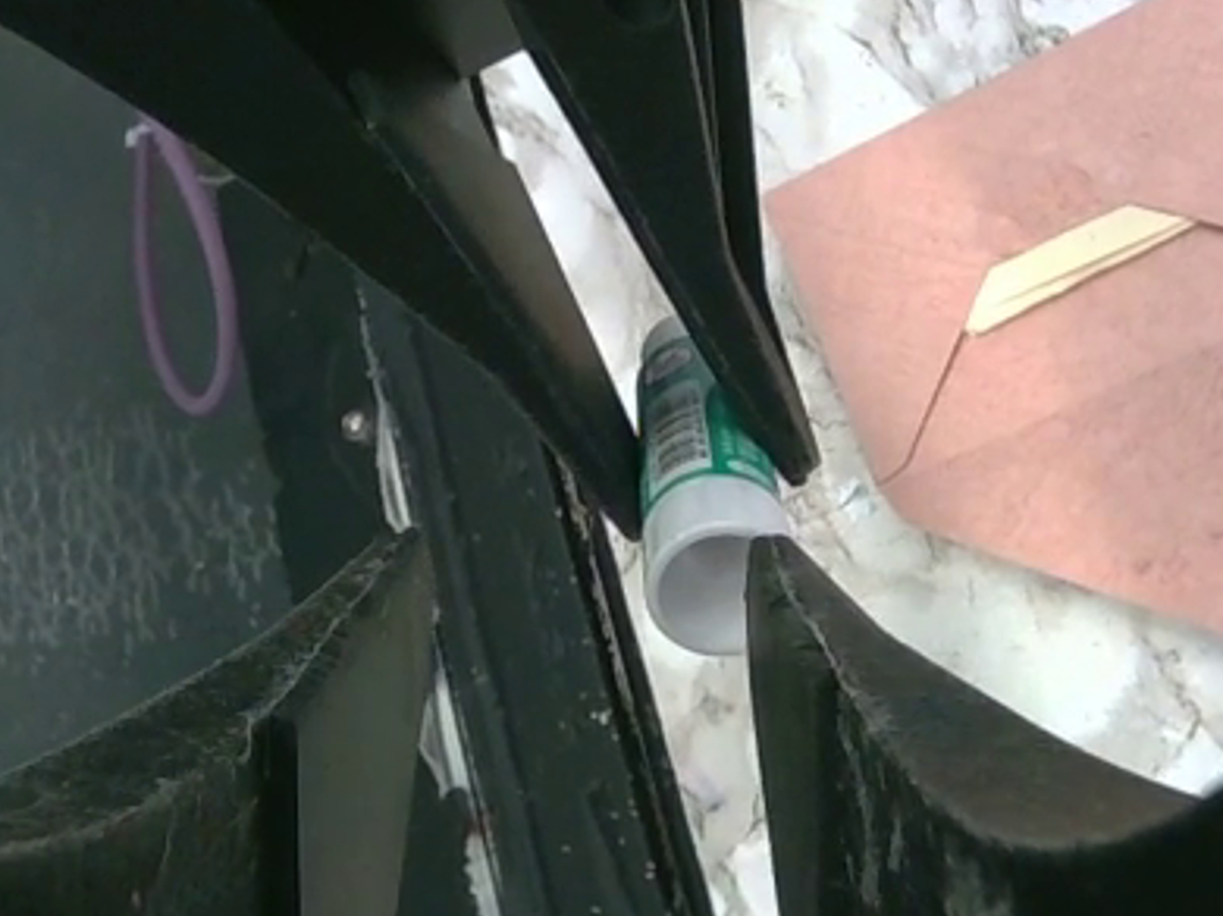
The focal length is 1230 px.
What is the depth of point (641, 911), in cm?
40.6
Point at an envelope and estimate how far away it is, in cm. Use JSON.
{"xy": [1143, 437], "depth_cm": 35.9}
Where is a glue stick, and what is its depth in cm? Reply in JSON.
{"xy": [710, 478], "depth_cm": 15.7}
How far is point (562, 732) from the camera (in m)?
0.429
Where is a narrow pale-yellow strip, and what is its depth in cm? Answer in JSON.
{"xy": [1130, 233], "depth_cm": 37.5}
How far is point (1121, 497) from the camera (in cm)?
35.6
